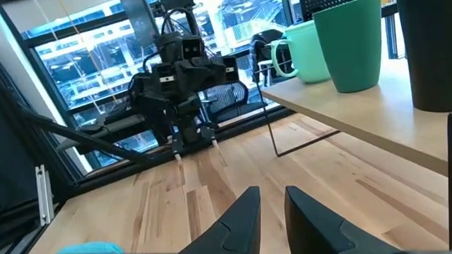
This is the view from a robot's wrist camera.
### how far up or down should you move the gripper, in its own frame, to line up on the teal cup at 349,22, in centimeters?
up 8.6 centimeters

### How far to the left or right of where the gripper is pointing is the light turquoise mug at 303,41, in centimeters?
right 7.4 centimeters

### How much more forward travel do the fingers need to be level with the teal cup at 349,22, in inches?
9.6 inches

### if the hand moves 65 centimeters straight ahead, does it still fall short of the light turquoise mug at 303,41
no

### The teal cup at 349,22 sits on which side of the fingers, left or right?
right

